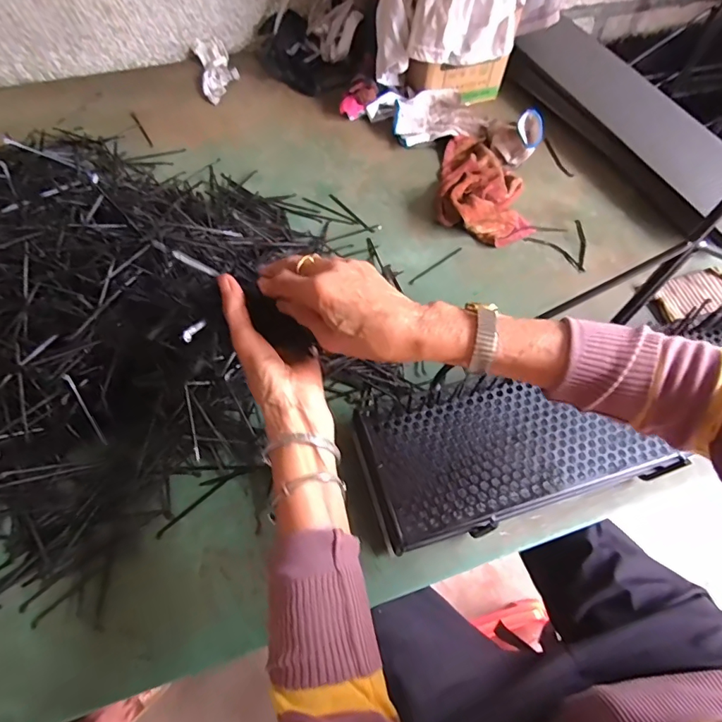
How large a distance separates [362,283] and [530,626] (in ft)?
2.16

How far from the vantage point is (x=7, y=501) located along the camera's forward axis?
475mm

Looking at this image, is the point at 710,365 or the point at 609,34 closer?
the point at 710,365

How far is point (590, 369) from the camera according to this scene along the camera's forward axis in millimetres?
315

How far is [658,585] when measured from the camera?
511mm

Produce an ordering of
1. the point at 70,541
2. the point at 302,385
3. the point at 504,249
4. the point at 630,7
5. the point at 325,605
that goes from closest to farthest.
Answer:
the point at 325,605, the point at 302,385, the point at 70,541, the point at 504,249, the point at 630,7

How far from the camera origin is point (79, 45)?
84.0cm

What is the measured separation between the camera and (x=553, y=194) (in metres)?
0.75

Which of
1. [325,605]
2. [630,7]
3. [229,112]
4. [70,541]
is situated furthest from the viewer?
[630,7]

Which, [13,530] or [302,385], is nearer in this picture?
[302,385]

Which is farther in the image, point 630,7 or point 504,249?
point 630,7

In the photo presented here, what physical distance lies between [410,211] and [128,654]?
0.69m

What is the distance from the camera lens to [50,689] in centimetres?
41.1

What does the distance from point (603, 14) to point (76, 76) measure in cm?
127.8

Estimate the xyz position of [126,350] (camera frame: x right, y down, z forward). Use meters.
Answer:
(-0.265, -0.012, 0.499)

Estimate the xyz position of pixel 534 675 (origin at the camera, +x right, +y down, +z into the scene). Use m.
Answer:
(0.183, 0.331, 0.467)

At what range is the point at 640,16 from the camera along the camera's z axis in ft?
4.01

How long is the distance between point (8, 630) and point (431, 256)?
2.183ft

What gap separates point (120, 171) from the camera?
727 millimetres

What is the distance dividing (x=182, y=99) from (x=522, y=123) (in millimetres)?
626

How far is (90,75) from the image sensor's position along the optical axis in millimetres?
884

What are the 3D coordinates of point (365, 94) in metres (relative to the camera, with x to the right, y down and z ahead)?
(0.008, -0.489, 0.811)

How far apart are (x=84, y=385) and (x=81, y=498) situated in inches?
4.94
